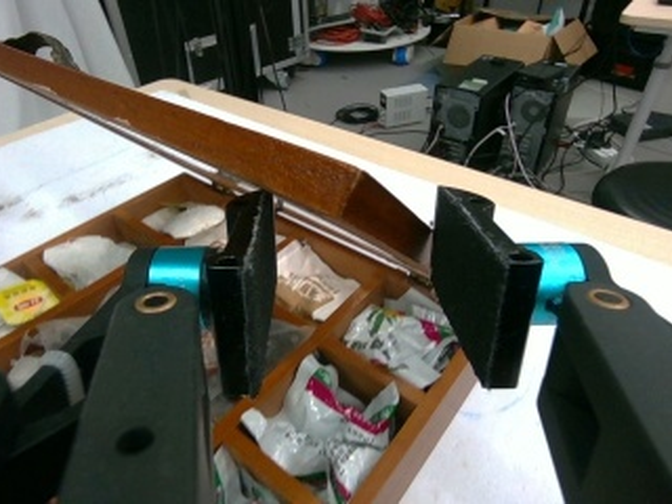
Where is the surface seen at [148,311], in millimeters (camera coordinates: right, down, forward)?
(-29, 9, 70)

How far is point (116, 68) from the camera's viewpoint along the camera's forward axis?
66.76 inches

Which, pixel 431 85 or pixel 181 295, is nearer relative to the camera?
pixel 181 295

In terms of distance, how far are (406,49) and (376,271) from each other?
285.0cm

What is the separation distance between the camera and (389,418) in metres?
0.194

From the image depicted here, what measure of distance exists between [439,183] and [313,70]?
253.9 centimetres

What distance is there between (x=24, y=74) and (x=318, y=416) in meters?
0.180

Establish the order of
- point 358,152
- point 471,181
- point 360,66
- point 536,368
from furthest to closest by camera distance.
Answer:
point 360,66, point 358,152, point 471,181, point 536,368

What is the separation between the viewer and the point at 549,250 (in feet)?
0.285

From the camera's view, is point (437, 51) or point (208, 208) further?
point (437, 51)

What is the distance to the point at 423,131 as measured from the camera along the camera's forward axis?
2030 mm

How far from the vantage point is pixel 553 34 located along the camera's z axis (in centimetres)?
215.8

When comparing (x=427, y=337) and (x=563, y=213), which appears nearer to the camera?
(x=427, y=337)

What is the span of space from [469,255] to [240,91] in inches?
80.26

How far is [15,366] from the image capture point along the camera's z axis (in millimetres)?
224

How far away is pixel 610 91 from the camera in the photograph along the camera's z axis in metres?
2.368

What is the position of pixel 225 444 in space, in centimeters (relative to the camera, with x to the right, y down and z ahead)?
(-4.5, 7.9, 18.5)

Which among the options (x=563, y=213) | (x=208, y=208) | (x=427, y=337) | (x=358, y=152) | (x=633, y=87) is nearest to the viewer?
(x=427, y=337)

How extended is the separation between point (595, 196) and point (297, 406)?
857mm

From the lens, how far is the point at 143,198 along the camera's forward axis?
321 mm

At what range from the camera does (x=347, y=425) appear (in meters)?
0.195

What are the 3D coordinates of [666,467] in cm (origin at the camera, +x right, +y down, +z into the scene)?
(3.4, 2.2, 4.8)

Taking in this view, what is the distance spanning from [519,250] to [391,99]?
2.013 meters
